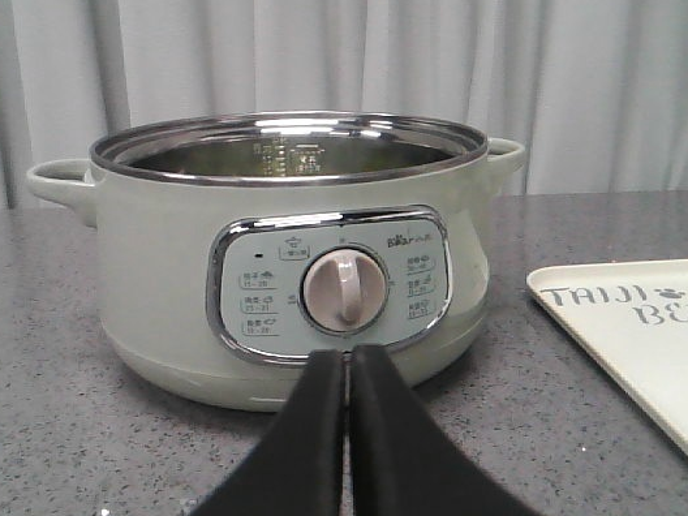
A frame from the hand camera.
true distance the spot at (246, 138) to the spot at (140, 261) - 19.8 centimeters
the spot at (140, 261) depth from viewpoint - 31.9 centimeters
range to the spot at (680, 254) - 58.3 centimeters
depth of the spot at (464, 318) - 35.2 centimeters
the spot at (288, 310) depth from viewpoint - 29.7 centimeters
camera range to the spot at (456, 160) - 32.6 centimeters
